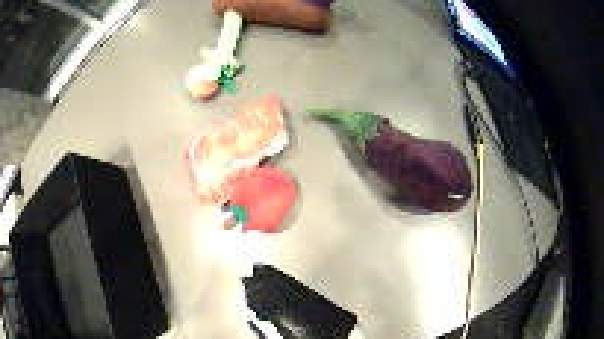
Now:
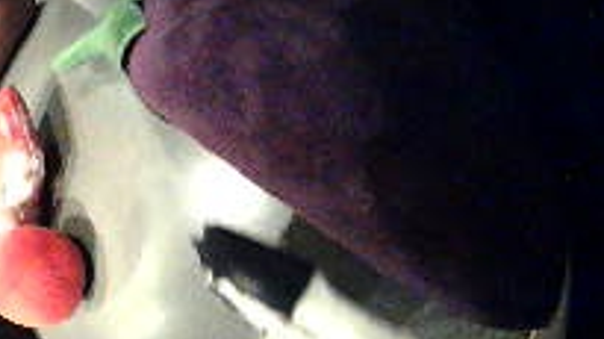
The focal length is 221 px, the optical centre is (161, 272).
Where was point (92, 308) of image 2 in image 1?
[278, 231]
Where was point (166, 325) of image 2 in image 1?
[336, 236]
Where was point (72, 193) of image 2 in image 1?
[286, 165]
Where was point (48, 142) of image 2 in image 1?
hidden
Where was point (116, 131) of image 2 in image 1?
[327, 148]
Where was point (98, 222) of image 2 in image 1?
[305, 183]
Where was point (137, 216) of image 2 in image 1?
[332, 184]
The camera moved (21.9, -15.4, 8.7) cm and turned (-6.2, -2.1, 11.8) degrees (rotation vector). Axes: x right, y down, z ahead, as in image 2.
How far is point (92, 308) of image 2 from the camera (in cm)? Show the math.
In image 1: (278, 231)
Lens distortion: too large to triangulate
Estimated depth ~ 18.9 cm
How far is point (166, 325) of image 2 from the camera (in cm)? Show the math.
In image 1: (336, 236)
Lens distortion: too large to triangulate
Estimated depth ~ 13.8 cm
